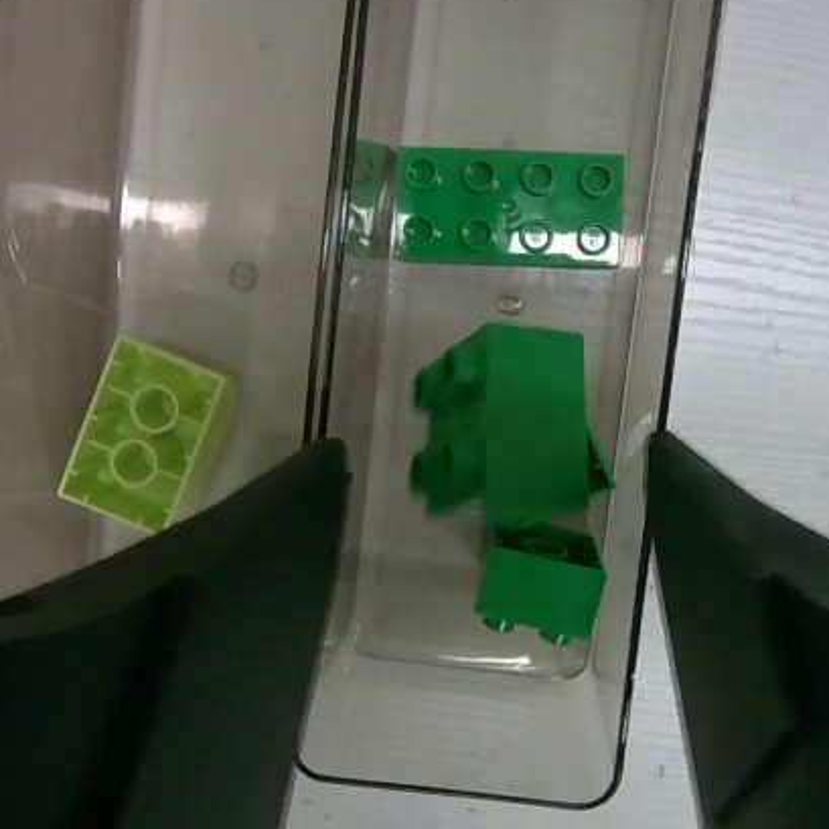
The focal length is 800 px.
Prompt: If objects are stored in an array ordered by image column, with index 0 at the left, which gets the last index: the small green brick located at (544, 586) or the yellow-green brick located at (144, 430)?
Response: The small green brick.

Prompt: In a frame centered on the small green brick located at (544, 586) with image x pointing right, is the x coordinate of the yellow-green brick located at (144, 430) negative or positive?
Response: Negative.

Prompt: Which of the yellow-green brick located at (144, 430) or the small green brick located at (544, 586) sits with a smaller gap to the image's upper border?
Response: The yellow-green brick.

